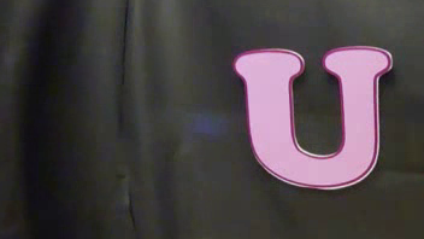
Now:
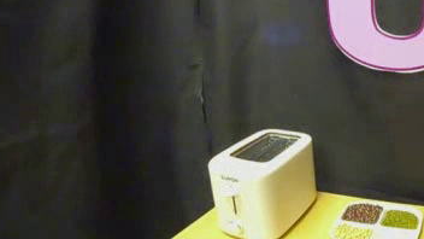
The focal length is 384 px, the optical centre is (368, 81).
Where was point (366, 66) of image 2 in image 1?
[289, 183]
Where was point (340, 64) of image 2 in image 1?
[264, 180]
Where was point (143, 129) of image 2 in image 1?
[76, 237]
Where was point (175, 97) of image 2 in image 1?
[103, 205]
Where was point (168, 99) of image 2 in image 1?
[97, 208]
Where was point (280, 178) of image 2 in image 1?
out of view
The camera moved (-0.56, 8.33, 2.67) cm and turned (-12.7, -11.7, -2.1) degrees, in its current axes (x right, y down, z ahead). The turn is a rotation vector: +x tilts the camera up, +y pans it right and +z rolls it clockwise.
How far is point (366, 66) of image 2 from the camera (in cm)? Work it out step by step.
In image 1: (289, 183)
Lens distortion: too large to triangulate
Depth ~ 70.6 cm
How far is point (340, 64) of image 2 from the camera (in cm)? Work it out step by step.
In image 1: (264, 180)
Lens distortion: too large to triangulate
Depth ~ 72.5 cm
